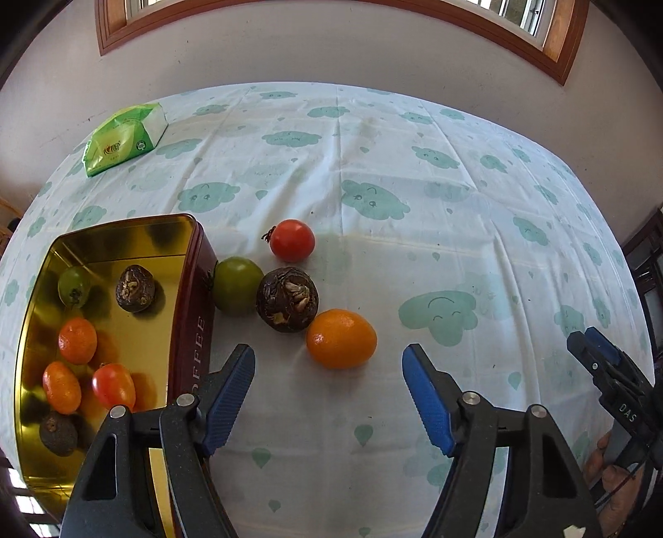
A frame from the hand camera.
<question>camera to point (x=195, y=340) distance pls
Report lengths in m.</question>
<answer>0.126 meters</answer>
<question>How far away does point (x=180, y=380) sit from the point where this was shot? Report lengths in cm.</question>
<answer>10.0 centimeters</answer>
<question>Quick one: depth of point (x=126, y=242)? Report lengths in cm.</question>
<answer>15.3 centimeters</answer>
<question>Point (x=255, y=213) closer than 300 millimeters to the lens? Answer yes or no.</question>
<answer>Yes</answer>
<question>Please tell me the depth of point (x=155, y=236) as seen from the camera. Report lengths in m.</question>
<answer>0.153 meters</answer>
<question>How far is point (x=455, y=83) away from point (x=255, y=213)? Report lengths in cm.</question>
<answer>73.4 centimeters</answer>
